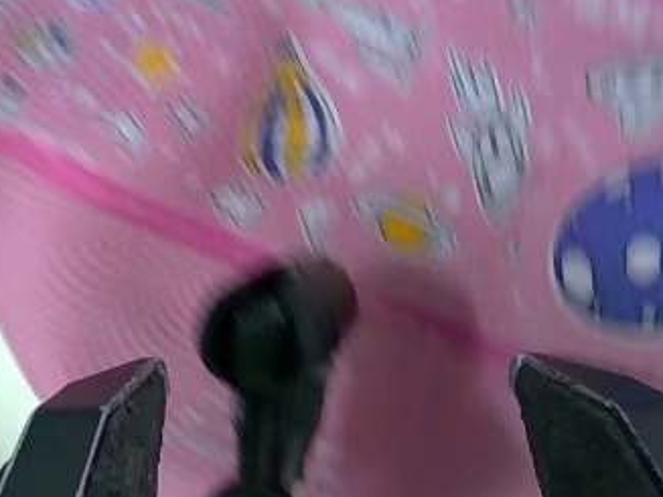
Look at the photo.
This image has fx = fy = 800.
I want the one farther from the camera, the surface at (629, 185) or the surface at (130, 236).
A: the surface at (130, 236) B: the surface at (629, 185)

A

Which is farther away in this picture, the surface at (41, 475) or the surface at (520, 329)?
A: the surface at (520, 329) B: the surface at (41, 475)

A

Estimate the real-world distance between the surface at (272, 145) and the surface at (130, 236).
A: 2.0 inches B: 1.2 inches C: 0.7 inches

B

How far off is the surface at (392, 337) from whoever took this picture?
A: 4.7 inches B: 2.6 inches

A

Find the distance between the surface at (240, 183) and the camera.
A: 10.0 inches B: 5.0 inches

B

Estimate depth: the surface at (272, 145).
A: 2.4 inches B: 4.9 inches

B

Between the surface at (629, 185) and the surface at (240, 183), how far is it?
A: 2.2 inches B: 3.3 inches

A

